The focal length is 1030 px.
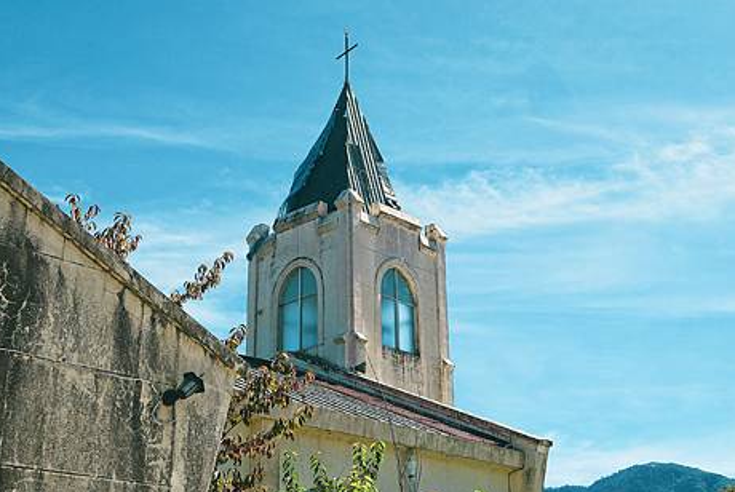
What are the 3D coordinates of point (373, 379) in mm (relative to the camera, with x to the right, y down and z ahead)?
(127, 3019, 23360)

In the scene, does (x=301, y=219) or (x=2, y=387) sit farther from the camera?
(x=301, y=219)

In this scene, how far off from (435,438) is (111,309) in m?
8.59

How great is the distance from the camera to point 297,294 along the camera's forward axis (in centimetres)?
2606

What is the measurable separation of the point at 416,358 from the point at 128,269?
57.2 ft

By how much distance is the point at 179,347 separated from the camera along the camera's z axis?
355 inches

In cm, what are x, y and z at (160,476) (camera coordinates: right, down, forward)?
(-172, 192, 859)

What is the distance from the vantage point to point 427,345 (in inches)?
1029

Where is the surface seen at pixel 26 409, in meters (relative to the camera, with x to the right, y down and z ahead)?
(-2.64, 1.27, 7.98)

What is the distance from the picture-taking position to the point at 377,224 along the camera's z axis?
85.6 ft

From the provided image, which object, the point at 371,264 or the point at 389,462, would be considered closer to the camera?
the point at 389,462

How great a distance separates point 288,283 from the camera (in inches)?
1038

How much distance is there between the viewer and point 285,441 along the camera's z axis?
14216 millimetres

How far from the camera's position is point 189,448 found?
889 cm

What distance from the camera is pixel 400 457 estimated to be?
619 inches

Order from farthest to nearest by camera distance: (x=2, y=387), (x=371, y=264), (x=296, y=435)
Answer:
1. (x=371, y=264)
2. (x=296, y=435)
3. (x=2, y=387)

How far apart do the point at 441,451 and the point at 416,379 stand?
9096 millimetres

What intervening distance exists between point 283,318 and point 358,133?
6.57m

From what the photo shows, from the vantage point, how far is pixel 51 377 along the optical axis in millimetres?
8200

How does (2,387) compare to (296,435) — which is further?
(296,435)

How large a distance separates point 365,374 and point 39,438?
15955mm

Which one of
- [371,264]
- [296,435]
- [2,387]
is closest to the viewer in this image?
[2,387]

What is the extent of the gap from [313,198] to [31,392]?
19.8 meters
